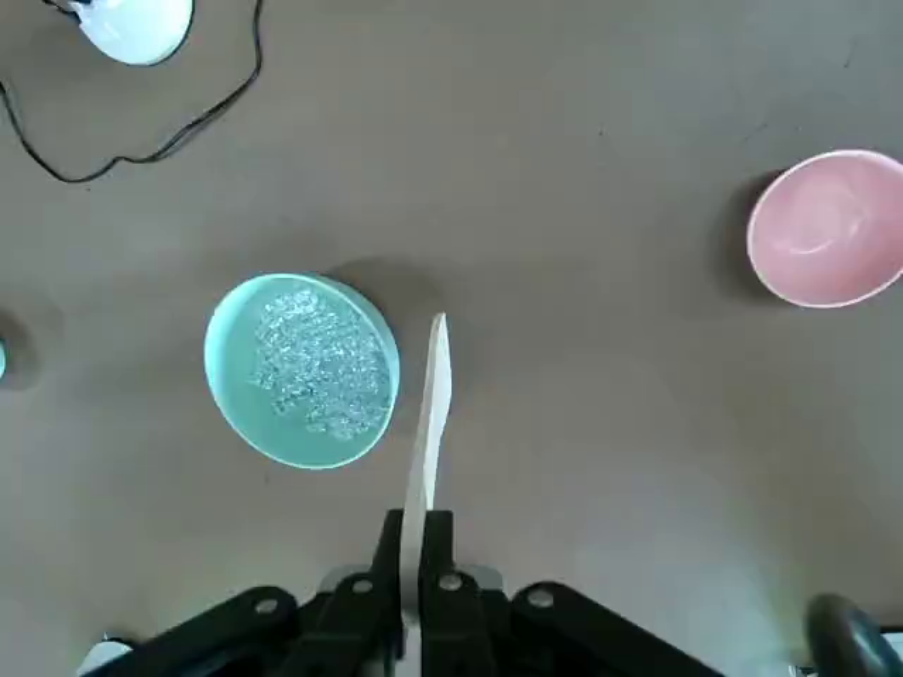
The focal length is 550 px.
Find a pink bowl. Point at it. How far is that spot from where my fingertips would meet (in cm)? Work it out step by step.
Where the fingertips would meet: pixel (423, 532), depth ≈ 15.6 cm
Pink bowl: pixel (826, 224), depth ≈ 45.9 cm
Forward = object depth - fingertip depth = 45.9 - 15.6 = 30.3 cm
Right of the fingertips ≈ 32.4 cm
Down from the fingertips ≈ -15.3 cm
Total distance = √(forward² + right² + down²) = √(30.3² + 32.4² + (-15.3)²) = 46.9 cm
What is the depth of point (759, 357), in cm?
51.3
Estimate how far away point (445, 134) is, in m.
0.518
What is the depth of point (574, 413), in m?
0.573
